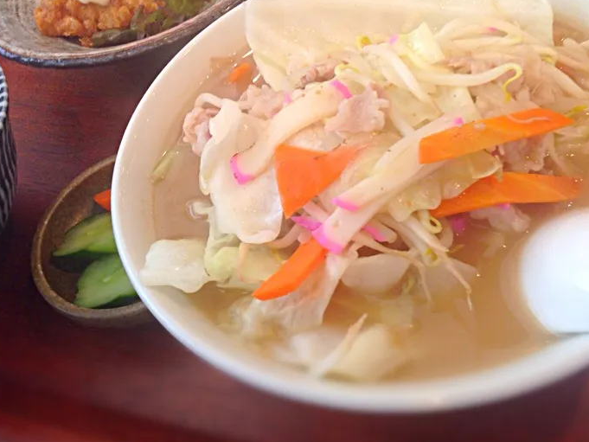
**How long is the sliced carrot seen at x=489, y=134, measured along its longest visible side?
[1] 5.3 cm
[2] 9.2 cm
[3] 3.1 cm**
1

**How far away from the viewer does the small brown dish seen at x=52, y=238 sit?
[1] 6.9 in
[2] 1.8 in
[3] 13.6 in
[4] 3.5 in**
3

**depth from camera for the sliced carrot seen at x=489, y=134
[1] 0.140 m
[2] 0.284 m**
2

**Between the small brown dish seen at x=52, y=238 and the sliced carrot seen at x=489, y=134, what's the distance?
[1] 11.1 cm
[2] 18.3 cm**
2

